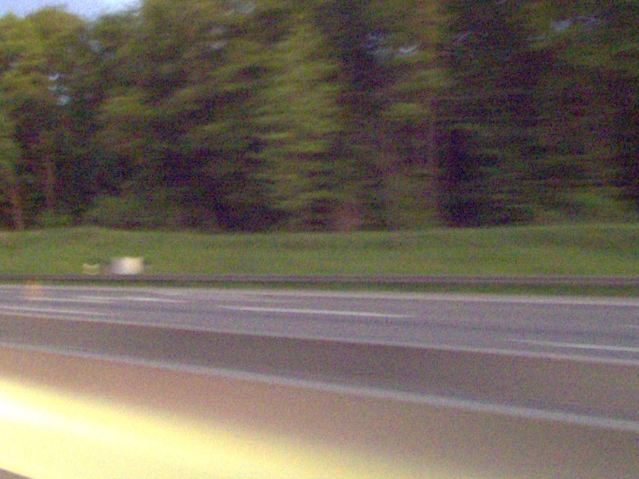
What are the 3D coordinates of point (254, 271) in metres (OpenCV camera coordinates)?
(-3.50, 1.62, 40.76)

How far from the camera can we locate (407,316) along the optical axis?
65.1ft

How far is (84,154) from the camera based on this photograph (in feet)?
230

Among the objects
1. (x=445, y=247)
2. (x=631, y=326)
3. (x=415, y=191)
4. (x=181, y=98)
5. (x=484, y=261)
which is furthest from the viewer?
(x=181, y=98)

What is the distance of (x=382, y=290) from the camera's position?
32971 millimetres

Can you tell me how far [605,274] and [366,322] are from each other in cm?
1488

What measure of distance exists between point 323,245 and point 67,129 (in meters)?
42.6

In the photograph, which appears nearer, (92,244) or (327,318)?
(327,318)

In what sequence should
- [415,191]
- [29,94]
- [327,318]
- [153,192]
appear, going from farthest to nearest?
1. [29,94]
2. [153,192]
3. [415,191]
4. [327,318]

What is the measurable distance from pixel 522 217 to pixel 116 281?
2333 cm

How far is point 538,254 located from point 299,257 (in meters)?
12.8

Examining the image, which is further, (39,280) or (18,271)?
(18,271)

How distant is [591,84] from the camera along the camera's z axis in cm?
4775

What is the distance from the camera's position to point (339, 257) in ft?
130

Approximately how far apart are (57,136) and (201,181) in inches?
883

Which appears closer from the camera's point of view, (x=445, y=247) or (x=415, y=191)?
(x=445, y=247)

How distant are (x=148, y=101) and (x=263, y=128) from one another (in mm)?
26313

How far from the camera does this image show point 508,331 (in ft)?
51.2

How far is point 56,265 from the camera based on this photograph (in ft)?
172

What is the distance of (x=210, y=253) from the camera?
1834 inches

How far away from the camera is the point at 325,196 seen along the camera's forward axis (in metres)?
47.0

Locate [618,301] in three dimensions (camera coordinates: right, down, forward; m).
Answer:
(9.39, 1.92, 24.98)

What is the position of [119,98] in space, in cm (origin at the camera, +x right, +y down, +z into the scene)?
(-1669, -1143, 6373)
